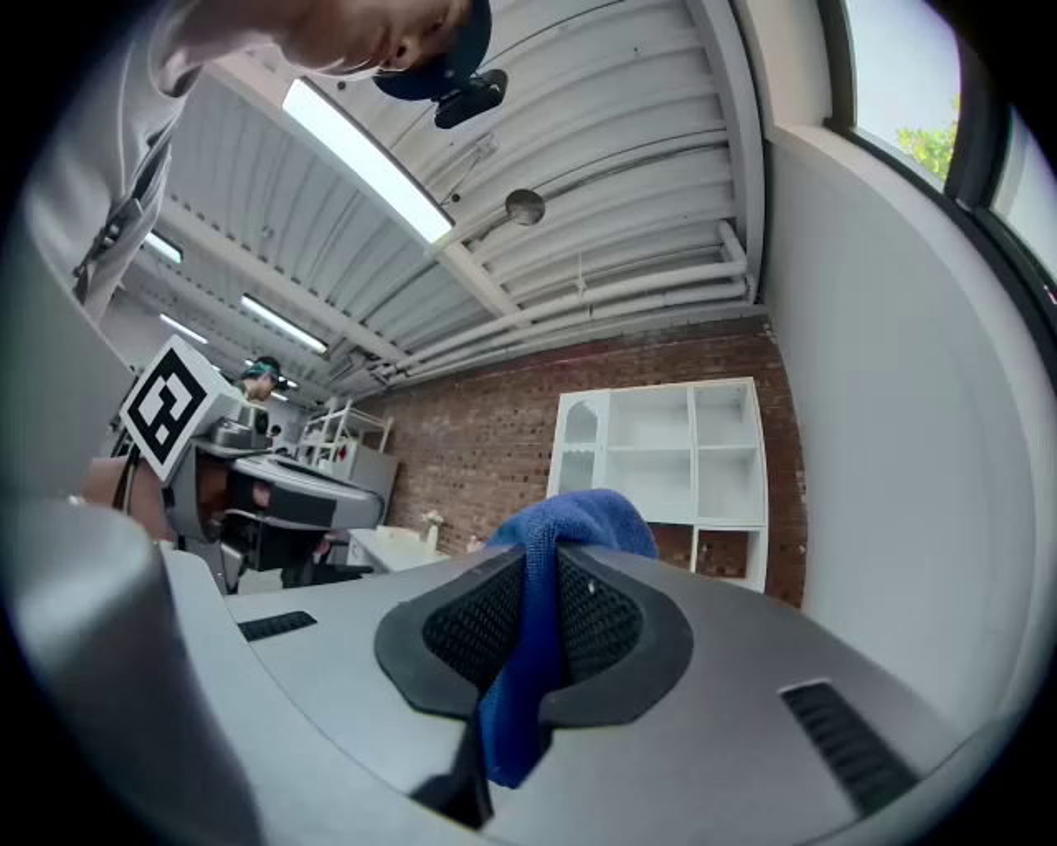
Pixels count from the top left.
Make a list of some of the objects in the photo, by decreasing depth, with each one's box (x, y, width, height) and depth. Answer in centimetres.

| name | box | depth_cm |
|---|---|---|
| white storage rack | [296, 402, 95, 66] | 304.6 |
| white shelf unit | [296, 402, 102, 109] | 276.3 |
| white table | [347, 529, 101, 43] | 143.3 |
| white shelf unit | [548, 378, 220, 214] | 96.0 |

